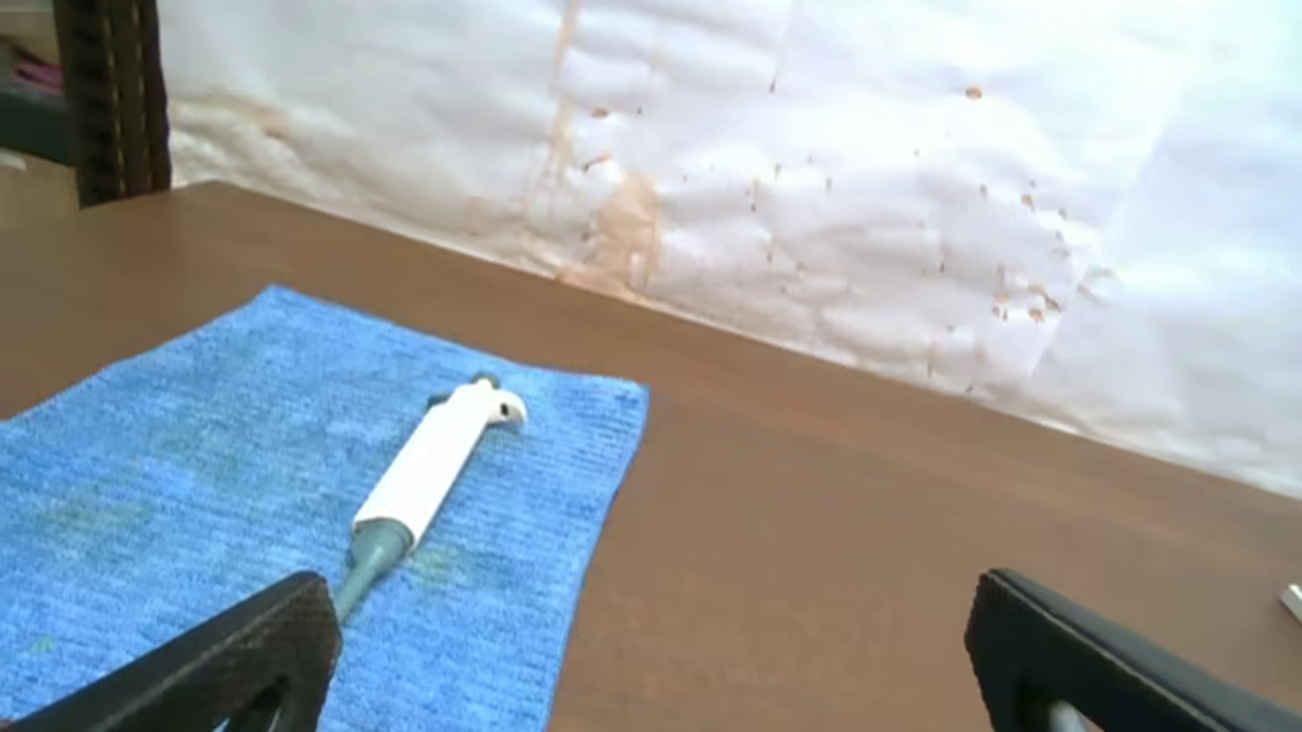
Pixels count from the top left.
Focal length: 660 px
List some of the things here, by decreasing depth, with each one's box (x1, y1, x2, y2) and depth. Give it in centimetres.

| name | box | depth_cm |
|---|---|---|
| white paper sheet | [161, 0, 1302, 490] | 54.6 |
| blue towel | [0, 289, 647, 730] | 31.4 |
| white and grey tool | [336, 374, 527, 622] | 30.5 |

